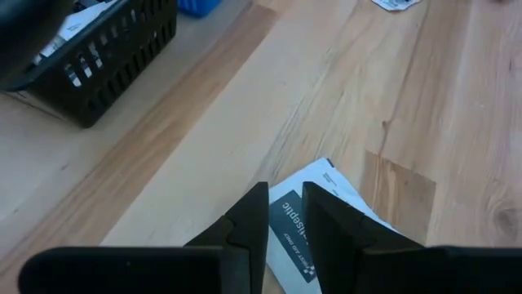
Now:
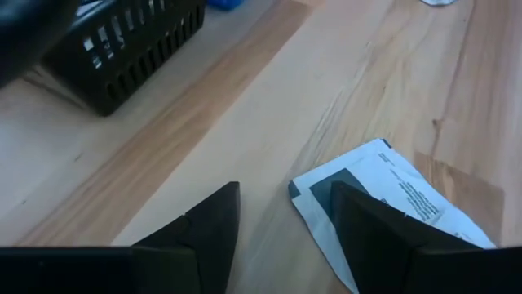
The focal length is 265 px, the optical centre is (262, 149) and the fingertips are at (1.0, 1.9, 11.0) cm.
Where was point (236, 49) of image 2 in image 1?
[208, 57]
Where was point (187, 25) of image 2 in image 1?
[160, 37]
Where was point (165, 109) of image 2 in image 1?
[142, 118]
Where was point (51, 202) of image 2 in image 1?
[43, 209]
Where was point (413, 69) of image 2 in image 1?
[368, 74]
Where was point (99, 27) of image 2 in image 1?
[79, 54]
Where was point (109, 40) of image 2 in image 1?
[87, 61]
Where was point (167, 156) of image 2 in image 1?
[147, 163]
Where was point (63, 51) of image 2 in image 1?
[46, 76]
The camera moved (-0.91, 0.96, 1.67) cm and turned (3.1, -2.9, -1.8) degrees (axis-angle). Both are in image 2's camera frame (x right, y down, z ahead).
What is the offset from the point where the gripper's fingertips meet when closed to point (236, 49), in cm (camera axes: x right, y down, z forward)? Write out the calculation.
In image 1: (208, 57)
Lens distortion: small
Without the rotation = (208, 57) rotated by (-3.1, 2.9, 1.8) degrees = (225, 72)
Parallax in y = 72 - 49 = 23 px
Pixels from centre = 72 - 149 = -77 px
Depth = (focal length × move down - pixels from centre × move ahead) / parallax = (265 × 0.96 - (-77) × 1.67) / 23 = (254.4 - (-128.59)) / 23 = 382.99 / 23 = 16.7 cm
Right of the camera = (x - centre x) × depth / focal length = (236 - 262) × 16.7 / 265 = -1.6 cm
Down from the camera = (y - centre y) × depth / focal length = (49 - 149) × 16.7 / 265 = -6.3 cm
From the fingertips = (right, down, depth) - fingertips = (-1.6, -6.3, 16.7) - (1.0, 1.9, 11.0) = (-2.6, -8.2, 5.7) cm
Between the fingers? no
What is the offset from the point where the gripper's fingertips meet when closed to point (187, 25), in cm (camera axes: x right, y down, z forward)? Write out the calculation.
In image 1: (160, 37)
Lens distortion: small
Without the rotation = (160, 37) rotated by (-3.1, 2.9, 1.8) degrees = (180, 53)
Parallax in y = 53 - 25 = 28 px
Pixels from centre = 53 - 149 = -96 px
Depth = (focal length × move down - pixels from centre × move ahead) / parallax = (265 × 0.96 - (-96) × 1.67) / 28 = (254.4 - (-160.32)) / 28 = 414.72 / 28 = 14.8 cm
Right of the camera = (x - centre x) × depth / focal length = (187 - 262) × 14.8 / 265 = -4.2 cm
Down from the camera = (y - centre y) × depth / focal length = (25 - 149) × 14.8 / 265 = -6.9 cm
From the fingertips = (right, down, depth) - fingertips = (-4.2, -6.9, 14.8) - (1.0, 1.9, 11.0) = (-5.2, -8.8, 3.8) cm
Between the fingers? no
